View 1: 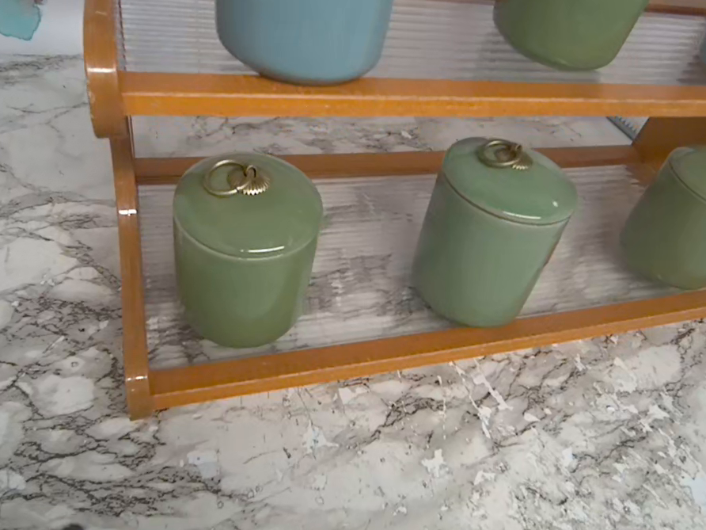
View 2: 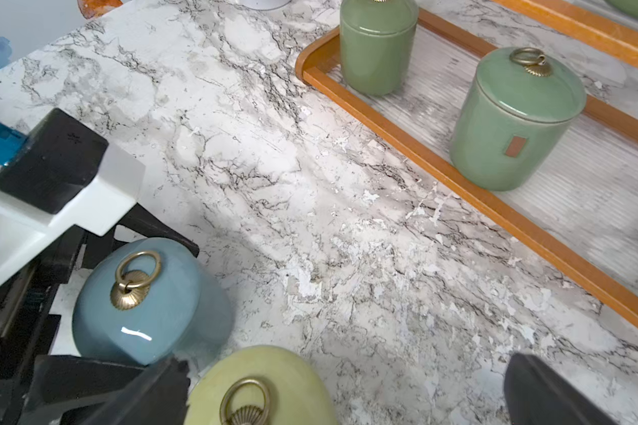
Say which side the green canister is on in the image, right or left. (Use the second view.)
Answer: Right.
